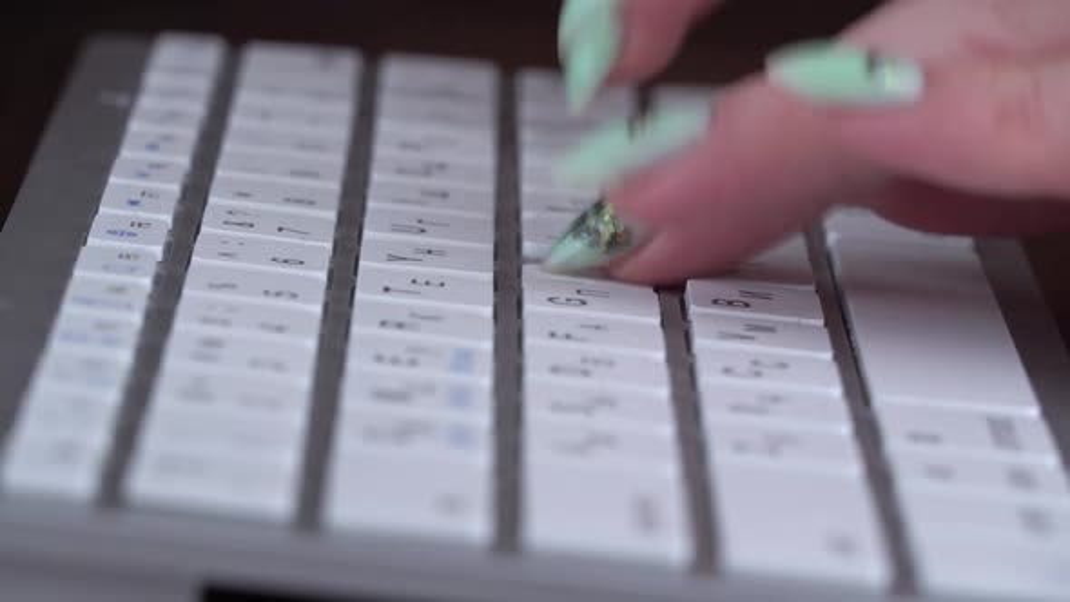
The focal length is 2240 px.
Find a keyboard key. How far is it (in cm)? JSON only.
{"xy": [933, 329], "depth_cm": 24.0}
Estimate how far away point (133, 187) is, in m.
0.252
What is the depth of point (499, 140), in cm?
27.7
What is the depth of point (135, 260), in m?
0.236
